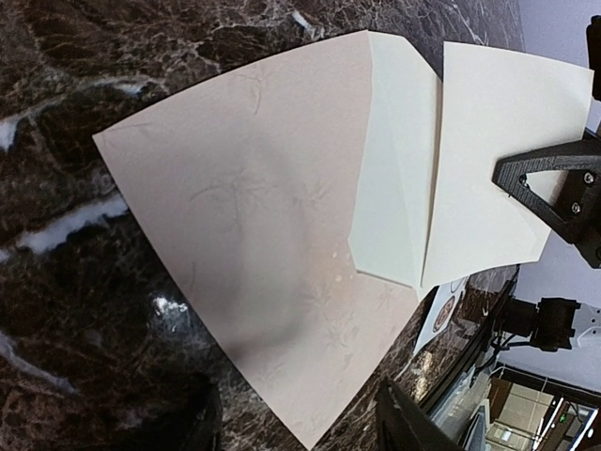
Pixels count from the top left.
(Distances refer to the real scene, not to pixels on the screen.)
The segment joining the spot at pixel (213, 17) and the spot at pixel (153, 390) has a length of 4.2 inches.
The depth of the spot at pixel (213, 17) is 2.9 inches.
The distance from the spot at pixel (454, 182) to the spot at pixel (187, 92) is 5.8 inches.
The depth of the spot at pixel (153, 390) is 3.1 inches.
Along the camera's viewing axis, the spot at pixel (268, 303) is 4.0 inches out.
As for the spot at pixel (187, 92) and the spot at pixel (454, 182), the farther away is the spot at pixel (454, 182).
